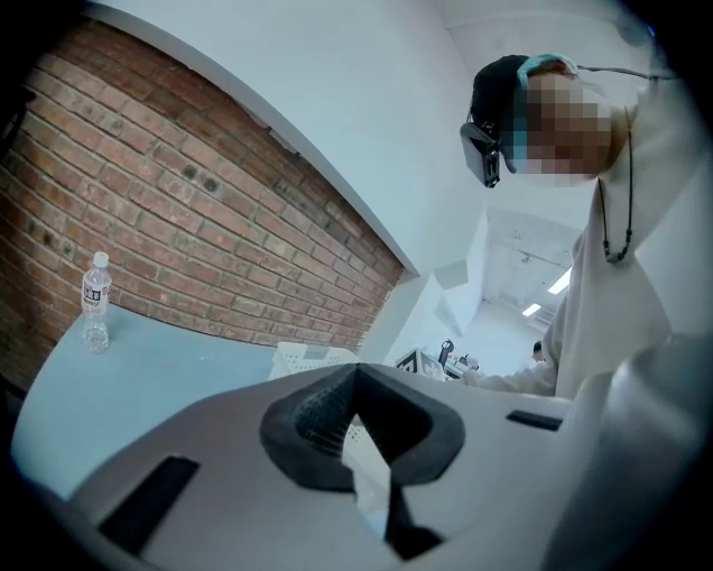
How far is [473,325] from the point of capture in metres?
4.466

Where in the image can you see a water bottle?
(96, 298)

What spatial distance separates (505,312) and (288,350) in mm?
5961

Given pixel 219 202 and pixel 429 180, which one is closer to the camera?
pixel 219 202

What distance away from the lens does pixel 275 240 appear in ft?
1.744

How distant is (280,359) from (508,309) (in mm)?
6030

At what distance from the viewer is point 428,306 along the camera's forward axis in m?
1.180

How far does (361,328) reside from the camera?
41.72 inches

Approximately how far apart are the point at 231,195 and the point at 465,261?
45.76 inches

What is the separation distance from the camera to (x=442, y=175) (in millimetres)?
827

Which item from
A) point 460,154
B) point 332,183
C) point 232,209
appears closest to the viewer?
point 232,209

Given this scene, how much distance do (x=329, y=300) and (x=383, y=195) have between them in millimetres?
513

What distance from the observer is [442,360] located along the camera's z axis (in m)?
2.136

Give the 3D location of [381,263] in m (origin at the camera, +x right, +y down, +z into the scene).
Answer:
(0.144, -0.129, 0.953)

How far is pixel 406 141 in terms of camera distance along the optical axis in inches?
22.09

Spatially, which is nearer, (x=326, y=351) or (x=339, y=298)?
(x=326, y=351)

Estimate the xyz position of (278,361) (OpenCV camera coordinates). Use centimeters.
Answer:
(-15.7, 15.5, 30.9)

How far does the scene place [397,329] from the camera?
3.387 feet
